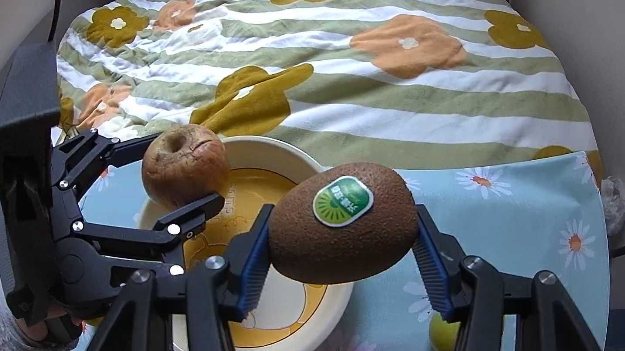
Query: Would an on-camera flash light the small green fruit @ column 441, row 332 more strongly than the kiwi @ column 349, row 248?
Result: no
Query: In a nearest-first ordering of the small green fruit @ column 441, row 332 and the kiwi by distance from the camera, would placing the kiwi first be wrong or correct?
Result: correct
Query: Suppose the small green fruit @ column 441, row 332 moved straight down the image without any sideways drift. Would it end up in the left half of the frame?
Result: no
